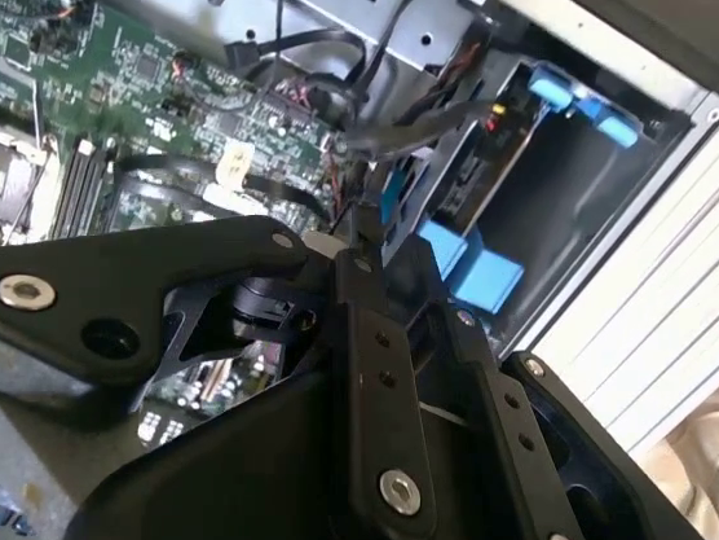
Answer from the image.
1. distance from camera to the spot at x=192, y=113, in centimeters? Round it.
33 cm
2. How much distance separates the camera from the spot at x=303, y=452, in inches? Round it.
3 in
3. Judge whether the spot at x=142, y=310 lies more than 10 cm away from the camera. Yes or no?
no
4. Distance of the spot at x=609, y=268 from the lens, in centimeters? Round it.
40 cm
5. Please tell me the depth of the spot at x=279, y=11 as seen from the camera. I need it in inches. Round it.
11 in
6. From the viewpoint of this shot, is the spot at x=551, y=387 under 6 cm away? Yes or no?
no
